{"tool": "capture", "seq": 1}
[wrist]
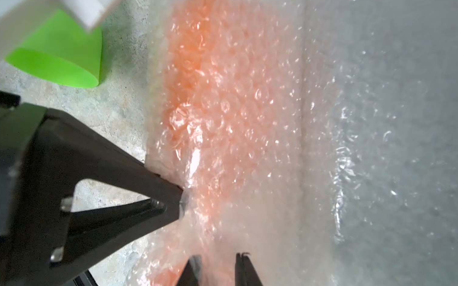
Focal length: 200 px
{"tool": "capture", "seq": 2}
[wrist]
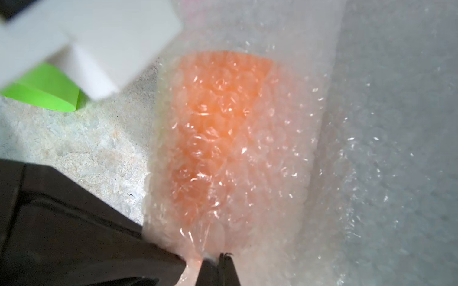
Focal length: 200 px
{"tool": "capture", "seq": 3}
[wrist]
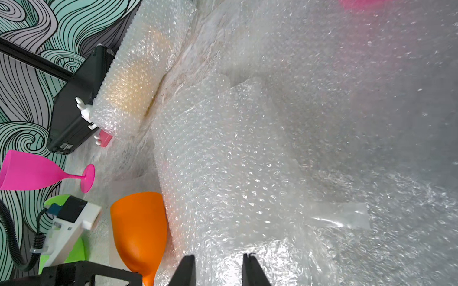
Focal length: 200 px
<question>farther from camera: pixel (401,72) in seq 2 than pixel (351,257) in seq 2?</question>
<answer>yes</answer>
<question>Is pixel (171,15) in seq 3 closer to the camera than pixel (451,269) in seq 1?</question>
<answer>no</answer>
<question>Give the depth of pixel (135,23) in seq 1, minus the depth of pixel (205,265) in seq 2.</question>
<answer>15.2 centimetres</answer>
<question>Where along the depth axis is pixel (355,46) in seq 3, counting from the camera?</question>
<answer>approx. 26.2 centimetres</answer>
